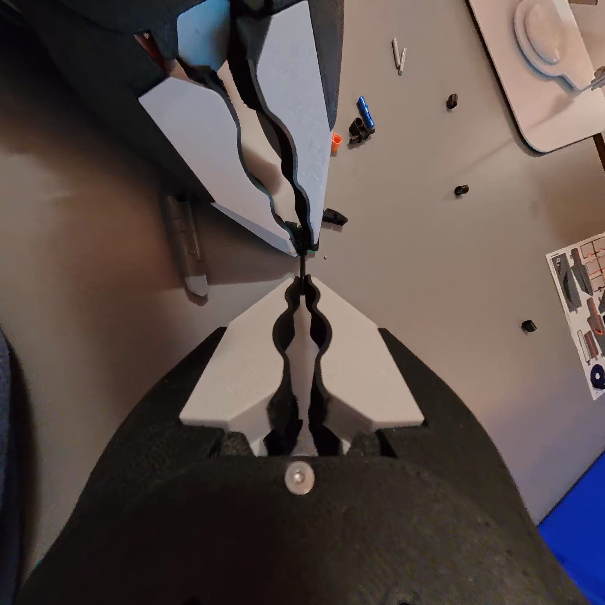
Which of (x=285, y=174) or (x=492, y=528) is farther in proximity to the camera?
(x=285, y=174)

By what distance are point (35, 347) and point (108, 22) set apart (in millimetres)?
138

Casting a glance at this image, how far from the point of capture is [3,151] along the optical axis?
129 millimetres

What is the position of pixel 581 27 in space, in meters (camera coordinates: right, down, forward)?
(0.338, -0.333, 0.308)

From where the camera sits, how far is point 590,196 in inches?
11.06

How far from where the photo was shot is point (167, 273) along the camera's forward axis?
147 millimetres

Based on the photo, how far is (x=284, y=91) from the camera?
0.097 m

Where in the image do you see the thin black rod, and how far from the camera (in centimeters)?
(302, 267), 16.3 centimeters

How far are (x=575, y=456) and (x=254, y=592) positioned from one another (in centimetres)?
33.7

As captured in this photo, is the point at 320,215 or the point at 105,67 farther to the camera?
the point at 320,215

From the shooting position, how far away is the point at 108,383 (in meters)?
0.133

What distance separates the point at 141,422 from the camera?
63mm

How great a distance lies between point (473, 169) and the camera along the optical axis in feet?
0.756

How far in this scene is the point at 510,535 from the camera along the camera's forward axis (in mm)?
46

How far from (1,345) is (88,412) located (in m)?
0.047

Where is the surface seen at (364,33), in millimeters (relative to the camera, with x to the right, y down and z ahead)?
(51, -220, 208)

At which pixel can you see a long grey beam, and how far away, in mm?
(185, 242), 144 mm

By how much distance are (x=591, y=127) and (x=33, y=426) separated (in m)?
0.550
